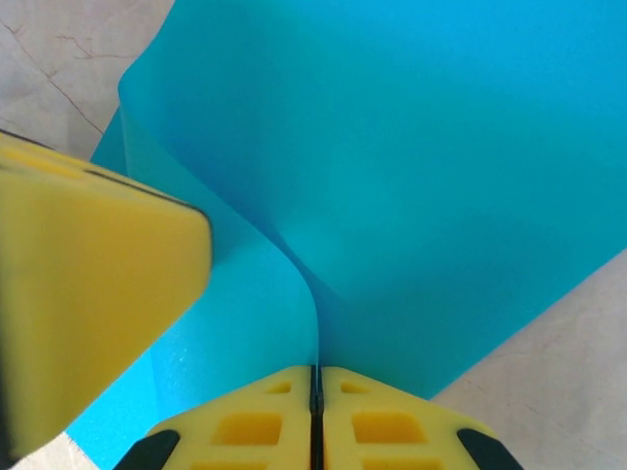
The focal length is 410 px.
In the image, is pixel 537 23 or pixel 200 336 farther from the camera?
pixel 200 336

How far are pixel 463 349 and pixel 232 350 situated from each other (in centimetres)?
5.1

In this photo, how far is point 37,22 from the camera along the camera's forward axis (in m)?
0.099

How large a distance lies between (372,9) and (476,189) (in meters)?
0.038

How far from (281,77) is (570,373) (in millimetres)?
80

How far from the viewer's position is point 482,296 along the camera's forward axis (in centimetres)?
7.7

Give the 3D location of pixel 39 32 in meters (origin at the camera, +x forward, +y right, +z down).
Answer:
(0.099, -0.068, -0.050)

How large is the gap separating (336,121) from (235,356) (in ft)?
0.189

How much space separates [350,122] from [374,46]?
14mm

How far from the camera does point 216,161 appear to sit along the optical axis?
0.289ft

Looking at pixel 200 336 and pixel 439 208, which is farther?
pixel 200 336

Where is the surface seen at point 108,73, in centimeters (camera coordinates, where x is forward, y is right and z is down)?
(9.5, -4.9, -3.8)

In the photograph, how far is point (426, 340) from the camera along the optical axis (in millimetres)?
81

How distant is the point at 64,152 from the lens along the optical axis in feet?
0.340

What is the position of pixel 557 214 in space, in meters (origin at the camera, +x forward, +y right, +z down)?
(0.070, 0.043, -0.004)

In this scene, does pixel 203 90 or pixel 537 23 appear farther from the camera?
pixel 203 90

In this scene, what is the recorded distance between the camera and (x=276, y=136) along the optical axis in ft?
0.271

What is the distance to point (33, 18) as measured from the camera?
0.324 ft

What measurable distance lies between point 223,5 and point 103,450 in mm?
127

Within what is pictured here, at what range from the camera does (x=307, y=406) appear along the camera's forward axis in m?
0.070

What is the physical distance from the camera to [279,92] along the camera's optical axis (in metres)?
0.081
